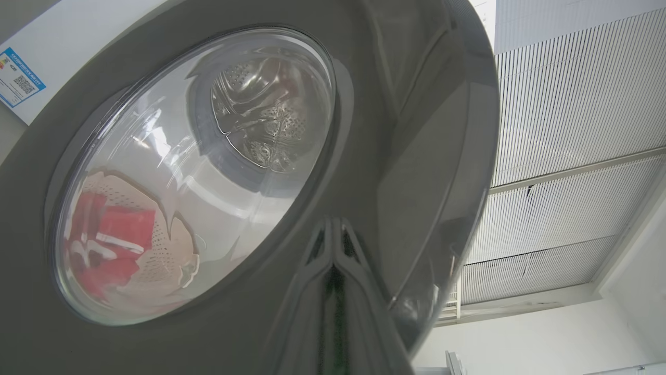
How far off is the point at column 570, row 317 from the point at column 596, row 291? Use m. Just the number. 0.410
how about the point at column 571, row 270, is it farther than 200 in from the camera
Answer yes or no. No.
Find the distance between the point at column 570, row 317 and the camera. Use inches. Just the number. 87.9
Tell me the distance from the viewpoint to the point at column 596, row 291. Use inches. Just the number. 90.9
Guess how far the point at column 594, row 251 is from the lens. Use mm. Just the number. 2138
